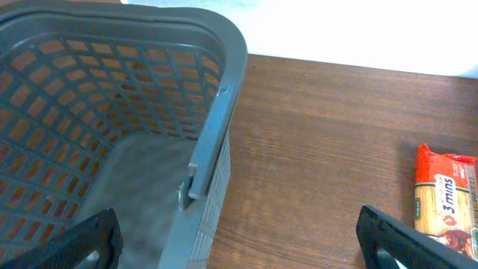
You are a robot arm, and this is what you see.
How far forward, along the gripper's axis, is the grey basket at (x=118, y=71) from the tips of the jaws?
[a] 5.8 inches [b] 10.5 inches
=> [b]
what sideways move puts the gripper in line with the grey basket?
[a] left 6.6 inches [b] right 6.6 inches
=> [a]
wrist cam: the grey basket above or below the jaws' center line, how far
[inches]
=> Up 0.2 inches.
